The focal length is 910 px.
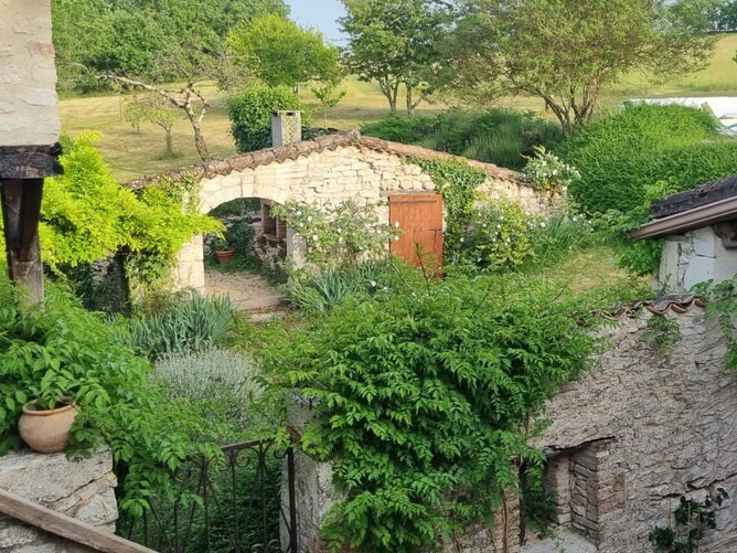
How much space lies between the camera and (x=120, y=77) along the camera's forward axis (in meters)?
22.3

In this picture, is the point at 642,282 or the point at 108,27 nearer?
the point at 642,282

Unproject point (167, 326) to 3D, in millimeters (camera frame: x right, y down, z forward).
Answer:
(-2518, 624, 11729)

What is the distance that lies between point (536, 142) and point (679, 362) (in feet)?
52.5

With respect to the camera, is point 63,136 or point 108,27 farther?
point 108,27

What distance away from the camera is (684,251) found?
6.20m

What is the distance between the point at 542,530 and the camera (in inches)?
231

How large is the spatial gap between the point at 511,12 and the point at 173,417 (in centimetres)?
1808

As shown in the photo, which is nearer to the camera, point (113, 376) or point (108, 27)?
point (113, 376)

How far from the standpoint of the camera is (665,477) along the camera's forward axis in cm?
591

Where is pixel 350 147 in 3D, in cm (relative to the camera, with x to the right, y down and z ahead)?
(-29, -213, 1513)

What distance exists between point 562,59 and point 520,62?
37.7 inches

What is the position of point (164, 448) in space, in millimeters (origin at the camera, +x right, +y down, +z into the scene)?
(-945, 804, 4358)

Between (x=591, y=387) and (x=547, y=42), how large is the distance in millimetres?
15726

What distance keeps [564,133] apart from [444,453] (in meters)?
17.7

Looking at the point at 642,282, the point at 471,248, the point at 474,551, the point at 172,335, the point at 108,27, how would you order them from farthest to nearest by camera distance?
1. the point at 108,27
2. the point at 471,248
3. the point at 172,335
4. the point at 642,282
5. the point at 474,551

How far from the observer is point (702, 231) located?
600cm

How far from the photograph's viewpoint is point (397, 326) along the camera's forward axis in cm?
485

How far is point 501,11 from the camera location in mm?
21141

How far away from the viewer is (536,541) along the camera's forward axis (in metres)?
5.77

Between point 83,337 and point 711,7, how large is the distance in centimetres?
2393

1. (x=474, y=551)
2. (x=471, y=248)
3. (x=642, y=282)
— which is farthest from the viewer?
(x=471, y=248)

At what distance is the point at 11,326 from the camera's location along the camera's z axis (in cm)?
448
